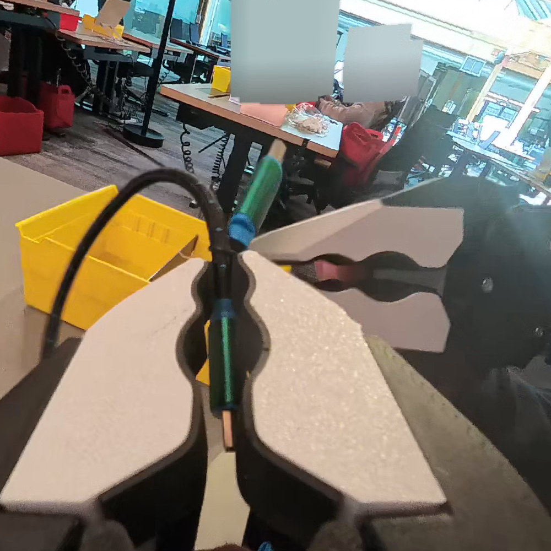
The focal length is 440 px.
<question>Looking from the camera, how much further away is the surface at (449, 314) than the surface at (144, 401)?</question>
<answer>Roughly 0.127 m</answer>
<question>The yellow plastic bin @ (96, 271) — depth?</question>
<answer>Roughly 0.443 m</answer>
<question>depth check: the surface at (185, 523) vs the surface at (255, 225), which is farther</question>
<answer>The surface at (185, 523)</answer>
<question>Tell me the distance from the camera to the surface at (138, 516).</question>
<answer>Roughly 0.064 m</answer>
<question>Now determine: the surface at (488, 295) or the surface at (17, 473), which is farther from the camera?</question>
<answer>The surface at (488, 295)</answer>
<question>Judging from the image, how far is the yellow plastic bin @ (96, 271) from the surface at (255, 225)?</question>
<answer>Roughly 0.345 m</answer>
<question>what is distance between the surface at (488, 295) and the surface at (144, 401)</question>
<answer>Roughly 0.173 m</answer>
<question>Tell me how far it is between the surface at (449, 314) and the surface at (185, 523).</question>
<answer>Roughly 0.259 m</answer>
